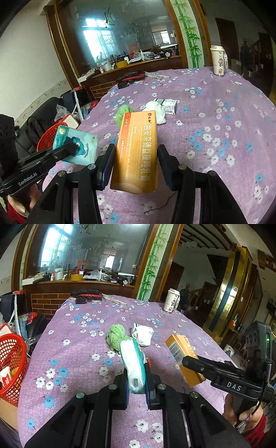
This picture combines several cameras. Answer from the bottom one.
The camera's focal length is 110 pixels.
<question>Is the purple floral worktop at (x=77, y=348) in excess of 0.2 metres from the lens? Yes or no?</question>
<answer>Yes.</answer>
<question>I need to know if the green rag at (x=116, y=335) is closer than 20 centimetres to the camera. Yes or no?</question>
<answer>No.</answer>
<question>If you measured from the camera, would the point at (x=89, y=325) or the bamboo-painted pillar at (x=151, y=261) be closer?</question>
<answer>That's the point at (x=89, y=325).</answer>
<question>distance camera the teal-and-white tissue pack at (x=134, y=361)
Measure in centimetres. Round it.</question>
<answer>The camera is 10 centimetres from the teal-and-white tissue pack at (x=134, y=361).</answer>
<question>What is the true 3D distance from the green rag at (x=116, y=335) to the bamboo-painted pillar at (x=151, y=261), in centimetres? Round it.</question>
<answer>I get 104 centimetres.</answer>
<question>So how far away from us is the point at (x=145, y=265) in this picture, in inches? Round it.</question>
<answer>Looks like 31 inches.</answer>
